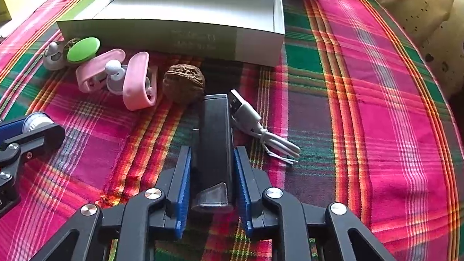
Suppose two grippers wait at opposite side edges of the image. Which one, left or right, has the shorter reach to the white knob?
Left

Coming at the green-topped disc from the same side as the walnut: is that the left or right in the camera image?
Right

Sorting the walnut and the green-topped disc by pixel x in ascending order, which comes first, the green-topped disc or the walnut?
The green-topped disc

